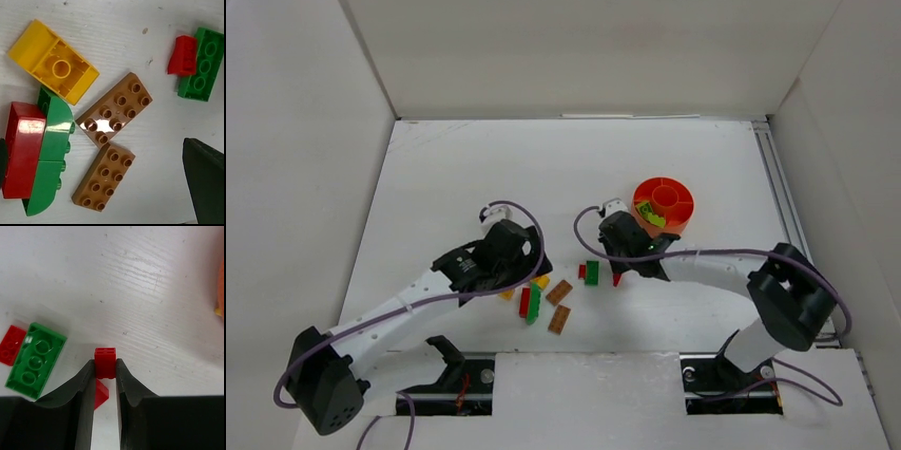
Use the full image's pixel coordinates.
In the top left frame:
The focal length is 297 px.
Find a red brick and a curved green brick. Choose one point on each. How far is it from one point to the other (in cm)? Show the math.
Red brick: pixel (22, 149), depth: about 20.2 cm
Curved green brick: pixel (55, 154), depth: about 21.4 cm
Difference in the image plane: about 2.1 cm
Depth difference = 21.4 - 20.2 = 1.2 cm
Total distance = sqrt(difference in the image plane^2 + depth difference^2) = sqrt(2.1^2 + 1.2^2) = 2.4 cm
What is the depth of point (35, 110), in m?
0.210
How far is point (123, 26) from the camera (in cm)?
23.6
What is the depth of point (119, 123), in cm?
25.2
